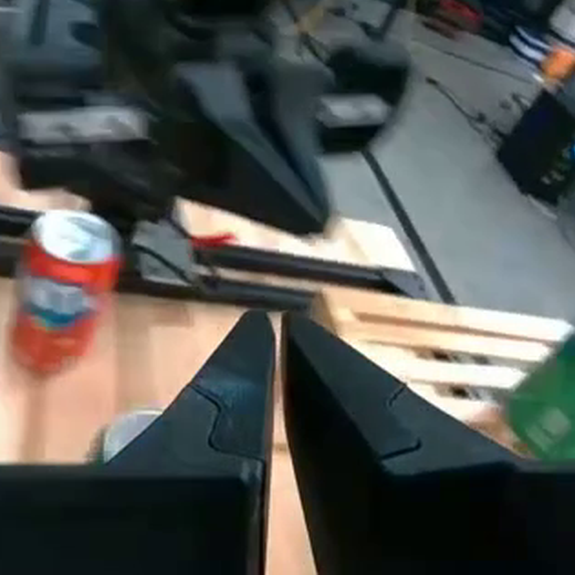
### Report the depth value at the red can at (72,261). Give it in inches. Number only.
15.6

### Not the length, the width: how wide is the red can at (72,261)? Give it in inches. Number only.
2.3

